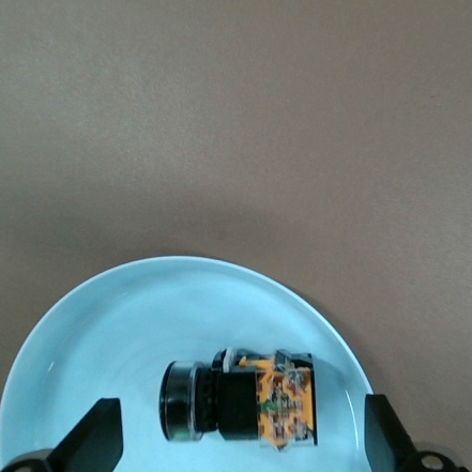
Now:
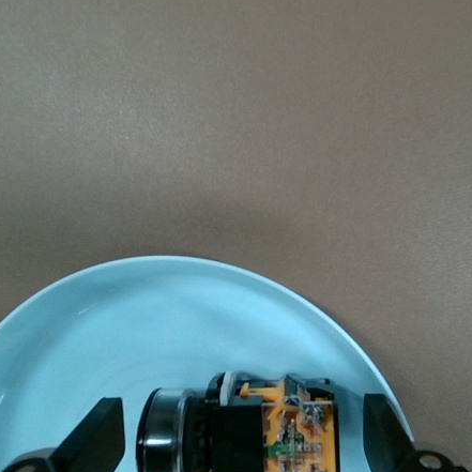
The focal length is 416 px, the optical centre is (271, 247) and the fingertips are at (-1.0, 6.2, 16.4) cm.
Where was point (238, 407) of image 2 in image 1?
[237, 374]
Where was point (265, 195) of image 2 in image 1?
[259, 204]
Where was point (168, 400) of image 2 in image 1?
[182, 370]
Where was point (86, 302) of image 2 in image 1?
[115, 293]
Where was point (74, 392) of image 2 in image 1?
[107, 364]
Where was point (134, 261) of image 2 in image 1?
[153, 260]
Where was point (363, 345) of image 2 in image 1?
[339, 327]
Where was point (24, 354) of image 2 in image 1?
[67, 334]
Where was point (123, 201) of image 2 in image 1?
[143, 211]
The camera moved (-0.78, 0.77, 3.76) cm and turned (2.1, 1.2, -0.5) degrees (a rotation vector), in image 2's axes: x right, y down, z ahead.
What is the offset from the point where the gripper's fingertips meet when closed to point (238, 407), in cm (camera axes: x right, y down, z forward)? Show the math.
Match in image 1: (237, 374)
Lens distortion: small
With the camera's turn undone = (237, 374) rotated by (-2.1, -1.2, 0.5) degrees = (227, 391)
Disparity in y = 391 - 407 = -16 px
Pixels from centre = 391 - 247 = 144 px
Depth = (focal length · move down - pixels from centre · move ahead) / disparity = (416 · 0.77 - 144 · 3.76) / (-16) = (320.32 - 541.44) / (-16) = -221.12 / (-16) = 13.8 cm
Right of the camera = (x - centre x) · depth / focal length = (238 - 271) · 13.8 / 416 = -1.1 cm
Down from the camera = (y - centre y) · depth / focal length = (407 - 247) · 13.8 / 416 = 5.3 cm
Offset = (right, down, depth) - fingertips = (-1.1, 5.3, 13.8) - (-1.0, 6.2, 16.4) = (-0.1, -0.9, -2.6) cm
Would the fingertips close on that exact spot? maybe
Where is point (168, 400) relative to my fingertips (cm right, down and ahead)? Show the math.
Match in image 1: (182, 370)
Lens distortion: small, but there's too little parallax to triangulate reliably
Depth ≈ 14.5 cm
Right of the camera = (x - centre x) · depth / focal length = (168 - 271) · 14.5 / 416 = -3.6 cm
Down from the camera = (y - centre y) · depth / focal length = (400 - 247) · 14.5 / 416 = 5.3 cm
Offset = (right, down, depth) - fingertips = (-3.6, 5.3, 14.5) - (-1.0, 6.2, 16.4) = (-2.6, -0.9, -1.9) cm
Would the fingertips close on that exact spot? maybe
